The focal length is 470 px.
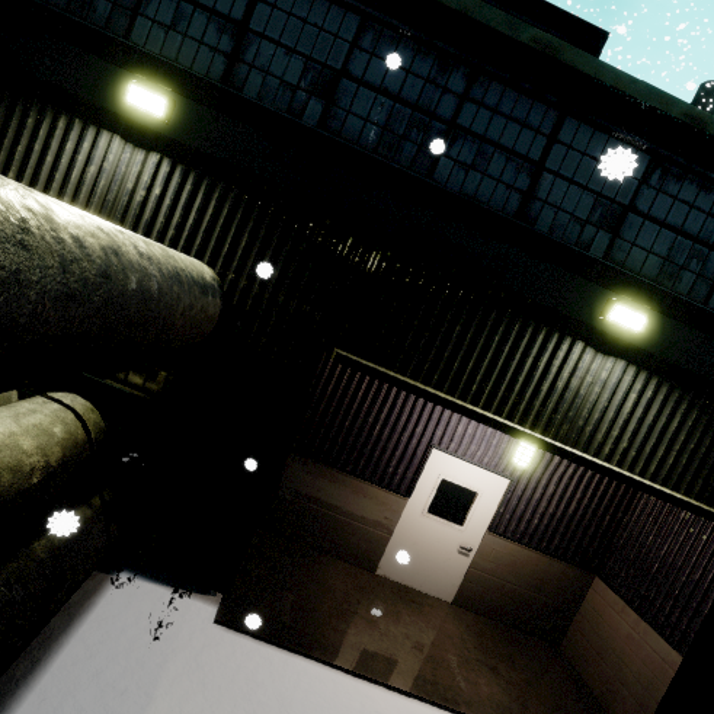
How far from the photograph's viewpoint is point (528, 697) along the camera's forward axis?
21.9 feet

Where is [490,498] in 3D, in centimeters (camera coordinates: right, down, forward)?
(231, 247, 822)

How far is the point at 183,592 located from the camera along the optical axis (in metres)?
5.40

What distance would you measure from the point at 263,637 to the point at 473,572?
14.0ft

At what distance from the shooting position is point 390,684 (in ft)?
18.6

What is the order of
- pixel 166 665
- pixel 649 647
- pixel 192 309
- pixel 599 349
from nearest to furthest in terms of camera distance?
pixel 192 309 < pixel 166 665 < pixel 599 349 < pixel 649 647

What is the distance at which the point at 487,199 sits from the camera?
19.2ft

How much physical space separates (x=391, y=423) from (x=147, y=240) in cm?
527

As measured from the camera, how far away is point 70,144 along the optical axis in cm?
525

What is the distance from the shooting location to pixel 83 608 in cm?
478

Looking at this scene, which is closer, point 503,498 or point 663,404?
point 663,404

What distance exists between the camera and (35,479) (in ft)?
13.1

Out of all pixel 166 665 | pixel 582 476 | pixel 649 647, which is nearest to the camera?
pixel 166 665

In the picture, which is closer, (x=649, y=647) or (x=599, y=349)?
(x=599, y=349)

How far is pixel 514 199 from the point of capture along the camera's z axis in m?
5.88

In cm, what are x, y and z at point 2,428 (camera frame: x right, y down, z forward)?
(-313, 63, 393)

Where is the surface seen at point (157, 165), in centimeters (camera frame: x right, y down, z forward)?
(-234, -224, 535)

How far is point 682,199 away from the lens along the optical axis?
19.8 ft

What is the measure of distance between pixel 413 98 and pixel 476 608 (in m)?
8.18

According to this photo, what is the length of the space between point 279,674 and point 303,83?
682 centimetres

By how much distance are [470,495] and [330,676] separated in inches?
151

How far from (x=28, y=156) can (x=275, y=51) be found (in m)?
3.12

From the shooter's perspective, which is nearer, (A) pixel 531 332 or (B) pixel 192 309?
(B) pixel 192 309
